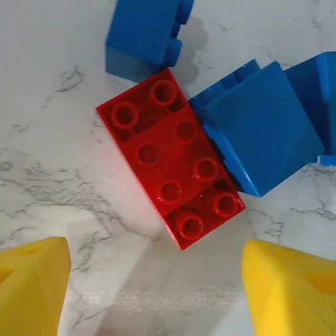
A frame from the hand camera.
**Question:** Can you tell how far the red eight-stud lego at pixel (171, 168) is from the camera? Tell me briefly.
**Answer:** It's roughly 103 millimetres from the lens.

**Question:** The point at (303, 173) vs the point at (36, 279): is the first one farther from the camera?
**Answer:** Yes

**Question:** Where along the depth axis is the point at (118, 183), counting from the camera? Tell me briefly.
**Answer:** The depth is 119 millimetres.

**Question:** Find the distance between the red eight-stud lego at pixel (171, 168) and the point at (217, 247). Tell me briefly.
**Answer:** Straight line: 52 millimetres.

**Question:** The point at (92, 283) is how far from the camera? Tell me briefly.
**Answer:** The depth is 119 millimetres.

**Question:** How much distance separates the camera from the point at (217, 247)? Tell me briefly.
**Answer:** The depth is 131 millimetres.

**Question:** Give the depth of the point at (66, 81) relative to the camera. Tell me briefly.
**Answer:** The depth is 112 millimetres.

